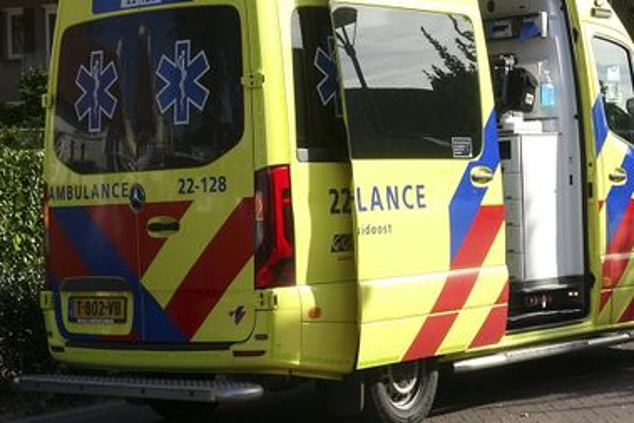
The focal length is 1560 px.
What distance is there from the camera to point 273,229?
324 inches

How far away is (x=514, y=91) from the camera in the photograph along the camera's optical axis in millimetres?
10202

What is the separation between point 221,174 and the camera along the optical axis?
8.40 metres

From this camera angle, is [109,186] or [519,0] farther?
[519,0]

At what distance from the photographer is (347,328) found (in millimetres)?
8571

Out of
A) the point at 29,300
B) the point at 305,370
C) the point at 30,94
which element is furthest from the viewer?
the point at 30,94

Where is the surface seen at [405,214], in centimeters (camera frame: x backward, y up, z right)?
(-885, -2, 50)

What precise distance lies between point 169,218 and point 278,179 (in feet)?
2.38

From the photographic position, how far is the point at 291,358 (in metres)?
8.29

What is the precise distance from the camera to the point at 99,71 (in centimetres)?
906

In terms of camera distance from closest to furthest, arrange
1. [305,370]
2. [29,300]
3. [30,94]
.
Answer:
[305,370] < [29,300] < [30,94]

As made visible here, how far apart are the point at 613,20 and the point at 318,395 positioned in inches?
130

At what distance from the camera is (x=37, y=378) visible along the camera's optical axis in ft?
30.2

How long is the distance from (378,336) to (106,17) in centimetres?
240

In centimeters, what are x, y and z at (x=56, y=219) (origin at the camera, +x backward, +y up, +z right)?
(-928, -5, -152)

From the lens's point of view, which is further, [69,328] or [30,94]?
[30,94]

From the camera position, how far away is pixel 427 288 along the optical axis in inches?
353

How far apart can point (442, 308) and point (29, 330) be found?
9.59 feet

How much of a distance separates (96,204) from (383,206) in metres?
1.64

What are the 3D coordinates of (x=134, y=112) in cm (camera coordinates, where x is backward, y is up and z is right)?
(-886, 55, -102)

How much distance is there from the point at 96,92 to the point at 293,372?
6.69 ft

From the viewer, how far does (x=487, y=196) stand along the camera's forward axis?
31.0ft

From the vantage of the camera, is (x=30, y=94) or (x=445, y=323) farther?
(x=30, y=94)
